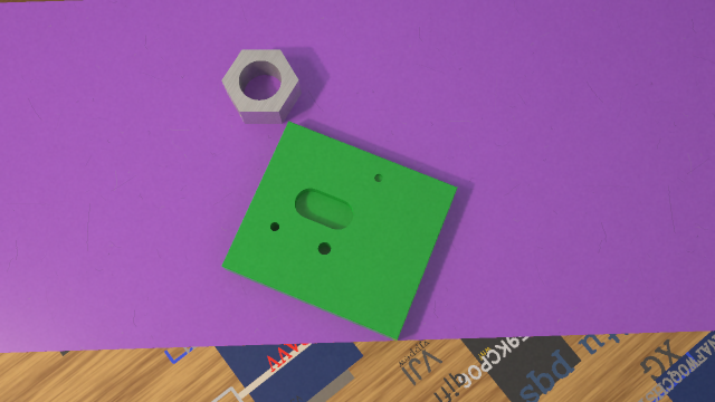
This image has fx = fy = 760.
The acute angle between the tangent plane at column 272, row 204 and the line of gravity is 90°.
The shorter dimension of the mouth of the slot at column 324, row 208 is 0.018 meters.
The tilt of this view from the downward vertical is 14°.
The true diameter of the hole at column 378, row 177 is 0.005 meters.
